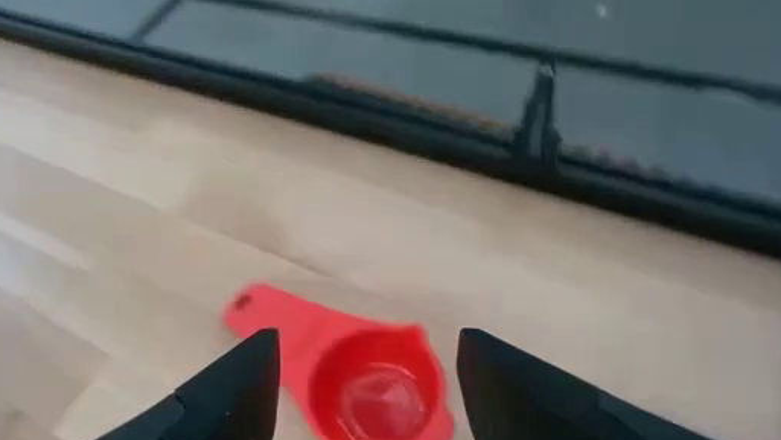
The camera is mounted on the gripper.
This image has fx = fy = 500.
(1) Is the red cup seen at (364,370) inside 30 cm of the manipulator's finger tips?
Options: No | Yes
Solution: Yes
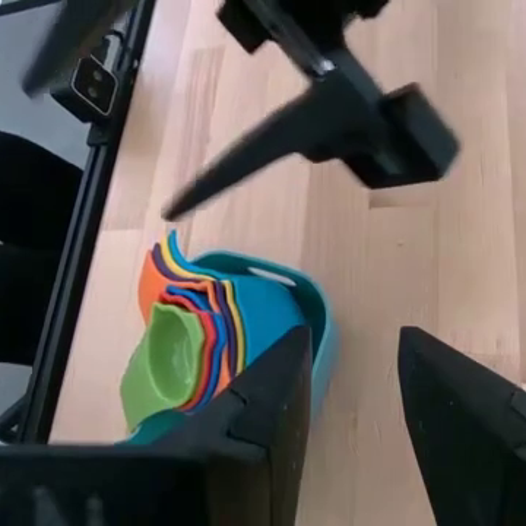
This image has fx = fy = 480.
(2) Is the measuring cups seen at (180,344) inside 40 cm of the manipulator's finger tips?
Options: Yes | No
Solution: Yes
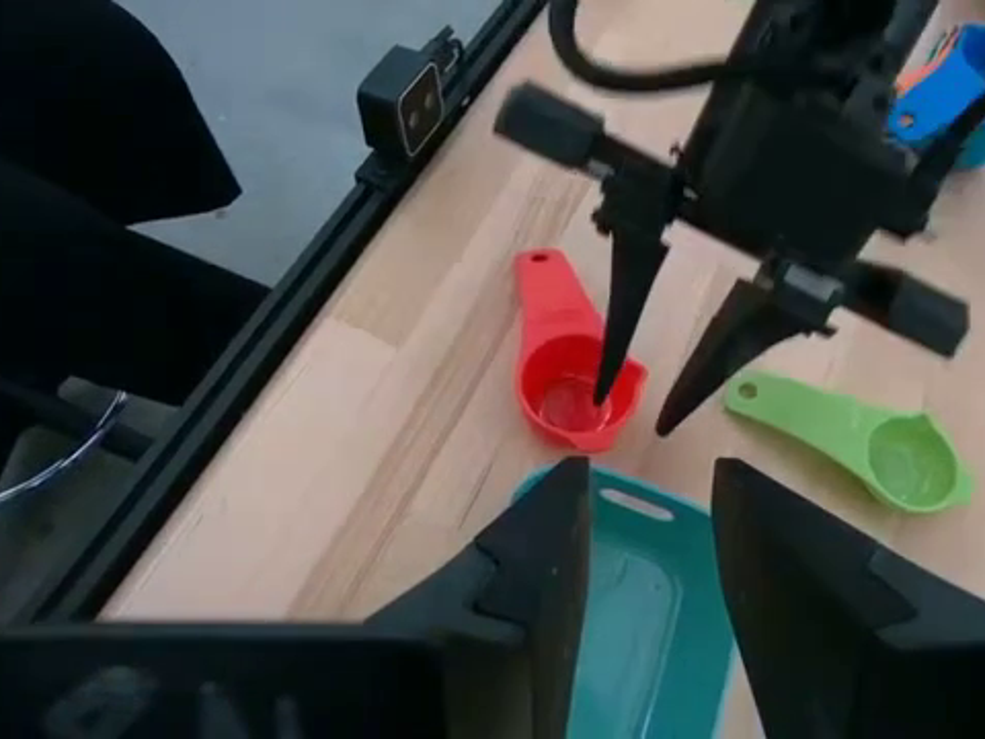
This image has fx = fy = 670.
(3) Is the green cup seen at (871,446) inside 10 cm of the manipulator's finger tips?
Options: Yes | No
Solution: No
